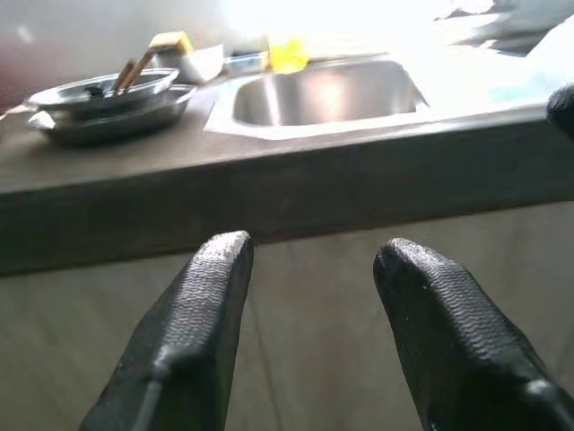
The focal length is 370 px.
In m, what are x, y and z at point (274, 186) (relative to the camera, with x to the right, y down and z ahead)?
(-0.013, -0.025, 0.309)

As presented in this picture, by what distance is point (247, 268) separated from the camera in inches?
3.69

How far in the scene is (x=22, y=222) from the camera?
31.1 cm

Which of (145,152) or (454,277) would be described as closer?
(454,277)

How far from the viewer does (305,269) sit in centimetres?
37.5

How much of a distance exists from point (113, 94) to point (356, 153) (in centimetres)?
24.0

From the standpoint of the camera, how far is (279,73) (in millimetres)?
712

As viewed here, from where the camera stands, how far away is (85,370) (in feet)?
1.438

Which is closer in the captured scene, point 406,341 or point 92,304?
point 406,341

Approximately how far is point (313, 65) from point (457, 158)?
521 mm

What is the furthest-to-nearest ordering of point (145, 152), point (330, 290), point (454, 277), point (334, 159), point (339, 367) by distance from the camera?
point (339, 367) → point (330, 290) → point (145, 152) → point (334, 159) → point (454, 277)

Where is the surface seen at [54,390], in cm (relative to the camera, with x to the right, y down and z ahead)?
(-29.3, 21.5, 45.4)

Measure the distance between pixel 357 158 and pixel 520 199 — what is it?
160 millimetres

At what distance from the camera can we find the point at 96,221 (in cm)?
31.6

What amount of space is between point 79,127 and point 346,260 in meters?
0.298

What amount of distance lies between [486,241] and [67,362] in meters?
0.485

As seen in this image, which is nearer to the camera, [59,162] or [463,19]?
[59,162]

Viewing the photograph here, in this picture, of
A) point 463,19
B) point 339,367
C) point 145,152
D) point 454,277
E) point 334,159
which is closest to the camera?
point 454,277

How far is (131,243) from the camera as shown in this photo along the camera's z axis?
1.082 ft

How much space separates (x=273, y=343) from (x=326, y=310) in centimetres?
7.8

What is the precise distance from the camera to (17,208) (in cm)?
30.5

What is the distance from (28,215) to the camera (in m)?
0.309

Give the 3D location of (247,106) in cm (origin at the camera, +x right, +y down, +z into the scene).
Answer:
(-7.2, -18.9, 62.9)
